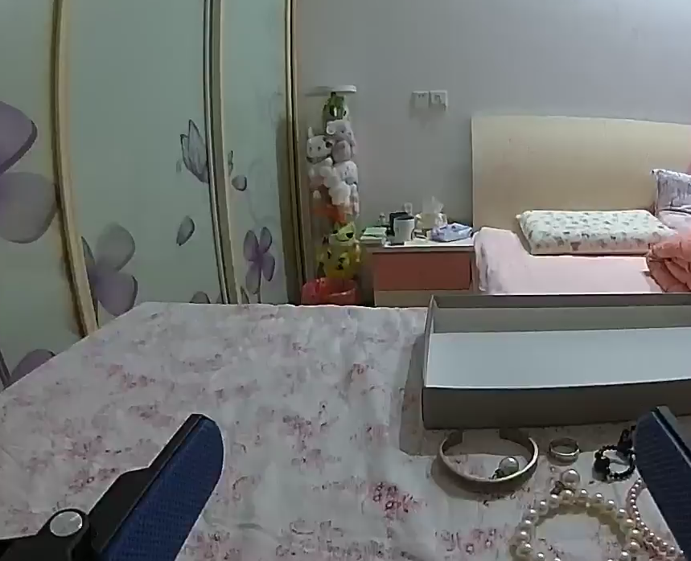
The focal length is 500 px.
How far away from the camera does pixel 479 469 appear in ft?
0.963

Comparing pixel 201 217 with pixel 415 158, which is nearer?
pixel 201 217

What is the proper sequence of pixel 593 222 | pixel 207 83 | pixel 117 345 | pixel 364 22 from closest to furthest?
pixel 117 345, pixel 207 83, pixel 593 222, pixel 364 22

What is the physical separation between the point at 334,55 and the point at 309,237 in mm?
928

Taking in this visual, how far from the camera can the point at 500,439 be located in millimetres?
323

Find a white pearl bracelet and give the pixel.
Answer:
(572, 534)

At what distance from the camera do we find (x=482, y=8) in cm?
210.3

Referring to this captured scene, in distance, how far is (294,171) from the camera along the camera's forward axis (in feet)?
7.883

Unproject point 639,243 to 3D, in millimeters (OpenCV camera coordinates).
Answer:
(1183, -152, 1753)

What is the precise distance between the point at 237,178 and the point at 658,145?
196.3 centimetres

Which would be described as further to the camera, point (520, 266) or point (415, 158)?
point (415, 158)

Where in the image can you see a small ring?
(564, 448)

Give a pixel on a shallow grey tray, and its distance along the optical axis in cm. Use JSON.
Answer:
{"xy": [599, 391], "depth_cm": 31.1}

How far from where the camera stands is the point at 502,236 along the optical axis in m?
2.180

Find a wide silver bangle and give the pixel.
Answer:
(486, 459)

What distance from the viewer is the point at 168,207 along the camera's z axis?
1.397 metres

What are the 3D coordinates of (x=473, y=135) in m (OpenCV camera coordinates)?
(0.593, -0.692, 2.229)

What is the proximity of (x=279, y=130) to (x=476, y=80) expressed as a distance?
3.200ft

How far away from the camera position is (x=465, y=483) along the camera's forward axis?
28.3 centimetres

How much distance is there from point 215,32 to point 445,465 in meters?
1.639

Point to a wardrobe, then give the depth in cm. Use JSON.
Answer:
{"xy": [29, 113], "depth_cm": 77.0}

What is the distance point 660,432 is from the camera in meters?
0.086
